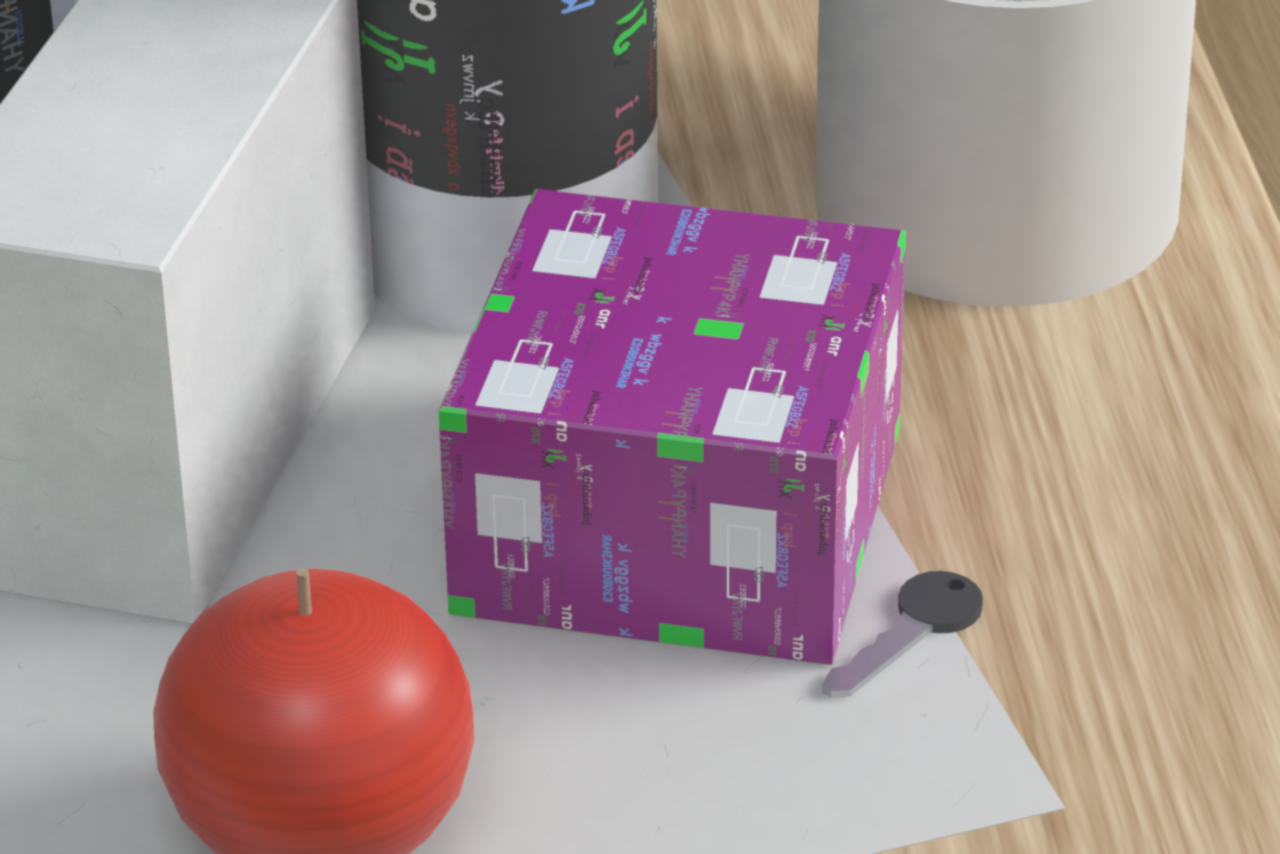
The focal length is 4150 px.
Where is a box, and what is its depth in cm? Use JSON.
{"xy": [674, 425], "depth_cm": 88.0}
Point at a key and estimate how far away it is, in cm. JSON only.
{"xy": [916, 621], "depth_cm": 91.4}
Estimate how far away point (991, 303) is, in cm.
101.5
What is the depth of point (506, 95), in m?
0.966
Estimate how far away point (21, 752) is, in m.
0.886
